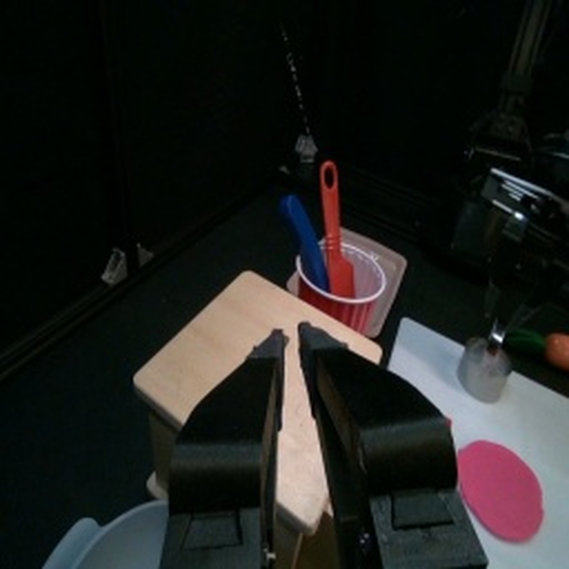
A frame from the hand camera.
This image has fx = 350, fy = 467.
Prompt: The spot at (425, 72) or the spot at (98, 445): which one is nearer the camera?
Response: The spot at (98, 445) is closer to the camera.

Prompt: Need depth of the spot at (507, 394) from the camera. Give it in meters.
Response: It's 0.450 m away.

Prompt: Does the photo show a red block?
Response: No.

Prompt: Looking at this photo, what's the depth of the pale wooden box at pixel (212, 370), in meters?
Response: Somewhere near 0.275 m.

